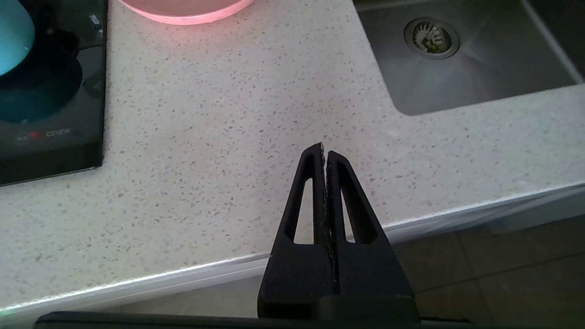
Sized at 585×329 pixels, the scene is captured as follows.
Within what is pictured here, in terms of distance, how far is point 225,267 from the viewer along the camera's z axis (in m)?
0.250

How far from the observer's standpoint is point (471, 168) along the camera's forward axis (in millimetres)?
274

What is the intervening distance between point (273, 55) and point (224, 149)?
0.393ft

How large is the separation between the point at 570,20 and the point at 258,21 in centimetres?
63.6

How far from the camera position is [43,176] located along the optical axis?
0.870 ft

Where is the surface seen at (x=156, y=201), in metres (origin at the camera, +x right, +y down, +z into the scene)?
(-0.119, 0.029, 0.260)

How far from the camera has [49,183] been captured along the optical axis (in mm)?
265

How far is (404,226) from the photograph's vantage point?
0.258 metres

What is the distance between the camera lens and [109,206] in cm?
25.8

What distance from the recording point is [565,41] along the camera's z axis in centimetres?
59.1

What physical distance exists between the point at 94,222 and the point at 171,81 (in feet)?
0.499

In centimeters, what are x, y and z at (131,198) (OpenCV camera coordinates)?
(-14.1, 2.6, 26.1)

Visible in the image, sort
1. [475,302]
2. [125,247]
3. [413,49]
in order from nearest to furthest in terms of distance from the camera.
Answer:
1. [125,247]
2. [413,49]
3. [475,302]

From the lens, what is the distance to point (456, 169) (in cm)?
27.4

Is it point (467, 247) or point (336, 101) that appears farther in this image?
point (467, 247)

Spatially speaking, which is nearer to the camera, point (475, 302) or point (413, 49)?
point (413, 49)

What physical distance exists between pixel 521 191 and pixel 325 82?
0.208 meters

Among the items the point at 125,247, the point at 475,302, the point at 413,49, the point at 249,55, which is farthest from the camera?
the point at 475,302

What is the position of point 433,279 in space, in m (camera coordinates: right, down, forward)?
(0.498, 0.390, 1.046)

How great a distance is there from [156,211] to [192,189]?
35 mm

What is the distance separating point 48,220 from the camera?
253mm

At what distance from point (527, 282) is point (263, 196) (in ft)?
3.962

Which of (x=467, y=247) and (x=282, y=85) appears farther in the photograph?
(x=467, y=247)
